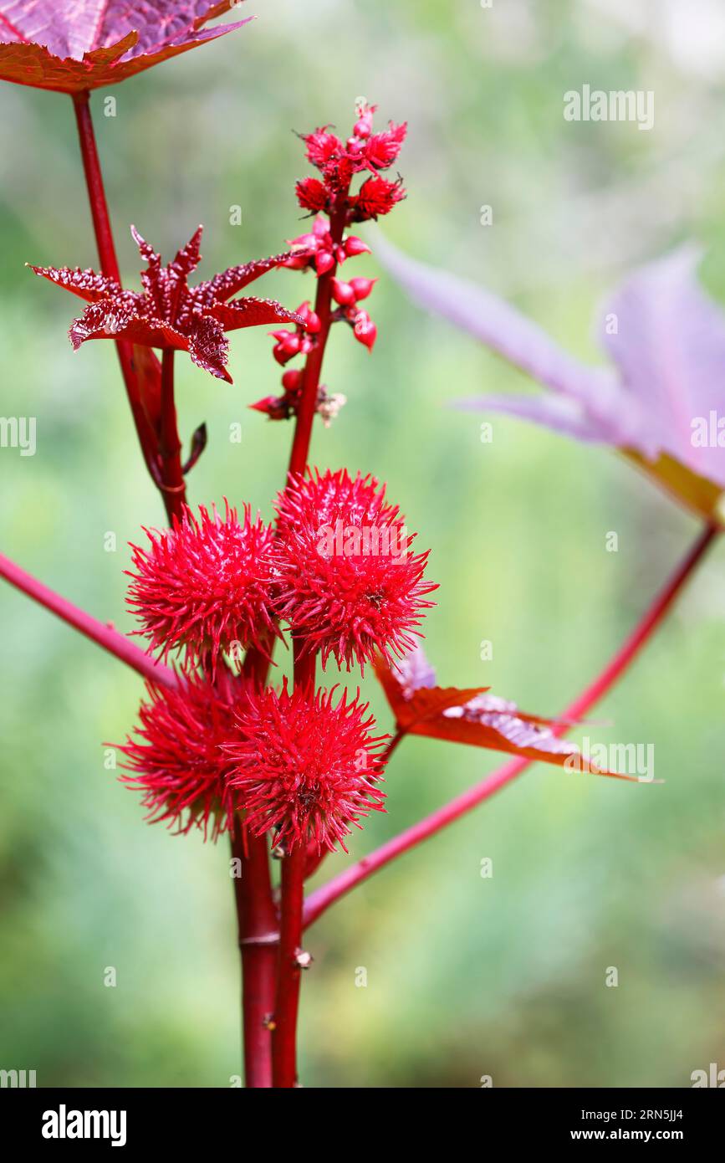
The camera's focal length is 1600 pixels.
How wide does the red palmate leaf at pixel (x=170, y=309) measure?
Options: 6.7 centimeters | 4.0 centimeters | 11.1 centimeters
4.0 centimeters
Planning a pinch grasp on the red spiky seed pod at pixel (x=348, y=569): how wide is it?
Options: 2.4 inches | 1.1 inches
1.1 inches
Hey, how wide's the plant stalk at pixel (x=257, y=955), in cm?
0.6 centimeters.
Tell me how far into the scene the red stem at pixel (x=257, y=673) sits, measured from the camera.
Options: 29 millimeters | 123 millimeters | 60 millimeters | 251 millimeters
251 millimeters
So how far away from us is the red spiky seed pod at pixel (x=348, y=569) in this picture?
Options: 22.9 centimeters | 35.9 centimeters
22.9 centimeters
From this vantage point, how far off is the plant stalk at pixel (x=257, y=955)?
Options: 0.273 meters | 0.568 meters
0.273 meters
